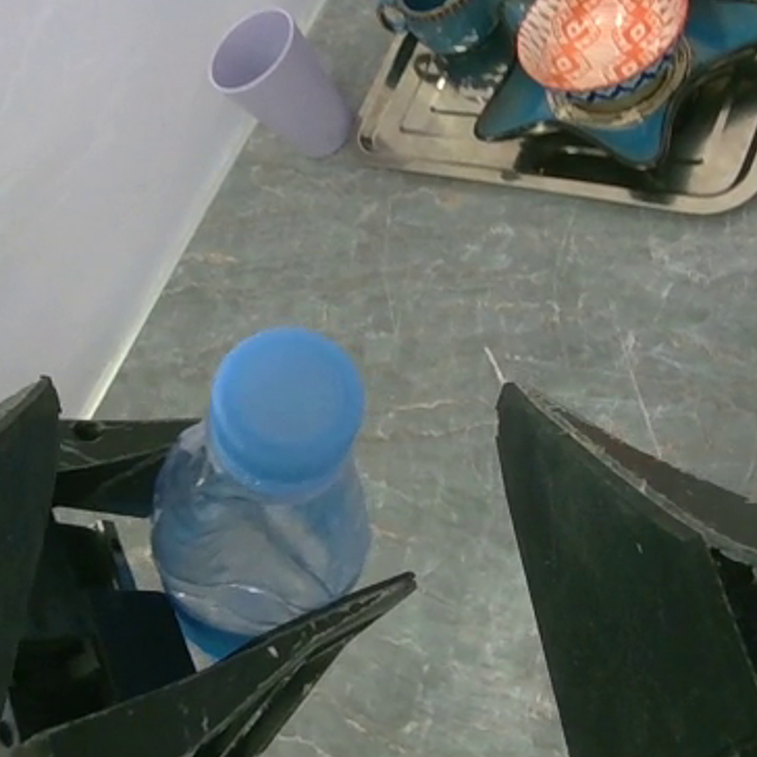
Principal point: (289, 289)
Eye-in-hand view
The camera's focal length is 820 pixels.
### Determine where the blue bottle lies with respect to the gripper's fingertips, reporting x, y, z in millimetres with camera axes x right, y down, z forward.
-5, 42, 57

